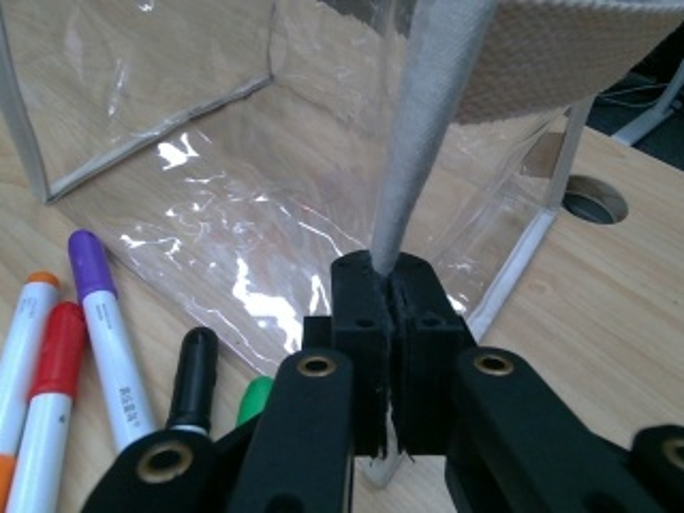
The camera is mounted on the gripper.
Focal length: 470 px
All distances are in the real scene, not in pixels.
The estimated distance from the spot at pixel (x=135, y=407) to the spot at pixel (x=449, y=263) is 171 millimeters.
Of the spot at pixel (x=467, y=479) and the spot at pixel (x=670, y=291), the more remote from the camera is the spot at pixel (x=670, y=291).
Of the spot at pixel (x=308, y=133) and the spot at pixel (x=415, y=240), the camera is farther from the spot at pixel (x=308, y=133).
The spot at pixel (x=449, y=263) lies at roughly 260 millimeters from the camera.
In this image, the depth of the spot at pixel (x=54, y=353) is roughly 191 millimeters.
The distance from the spot at pixel (x=415, y=240) to the spot at pixel (x=54, y=353) is 186 millimeters.
